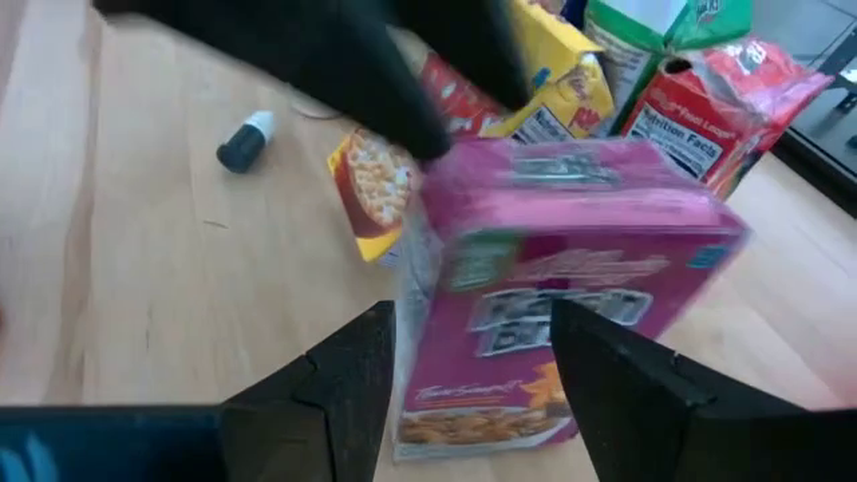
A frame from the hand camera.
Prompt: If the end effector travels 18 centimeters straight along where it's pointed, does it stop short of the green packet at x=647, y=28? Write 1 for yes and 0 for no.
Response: 0

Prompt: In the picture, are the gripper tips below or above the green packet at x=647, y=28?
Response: below

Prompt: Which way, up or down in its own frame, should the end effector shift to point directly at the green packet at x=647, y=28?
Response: up

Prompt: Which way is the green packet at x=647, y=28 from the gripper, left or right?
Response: right

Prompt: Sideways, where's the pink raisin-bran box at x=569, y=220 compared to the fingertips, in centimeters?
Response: 1.9 centimeters to the right

